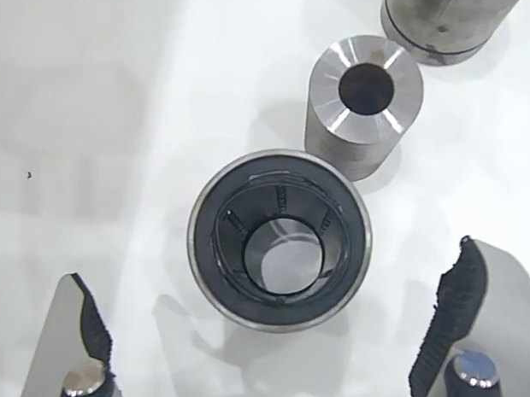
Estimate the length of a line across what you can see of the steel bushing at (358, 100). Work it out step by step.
Real span ≈ 3.7 cm
Edges: (312, 70), (406, 132)
Apparent span = √((406 − 312)² + (132 − 70)²) = 113 px
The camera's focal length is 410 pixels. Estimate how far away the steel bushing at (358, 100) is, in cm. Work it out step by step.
Depth = focal length × real span ÷ apparent span = 410 × 3.7 ÷ 113 = 13.4 cm
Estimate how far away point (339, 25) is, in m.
0.184
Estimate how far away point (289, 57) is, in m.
0.184
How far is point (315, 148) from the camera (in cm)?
16.2
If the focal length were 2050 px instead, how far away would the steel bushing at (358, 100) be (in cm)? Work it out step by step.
Depth = focal length × real span ÷ apparent span = 2050 × 3.7 ÷ 113 = 67.1 cm
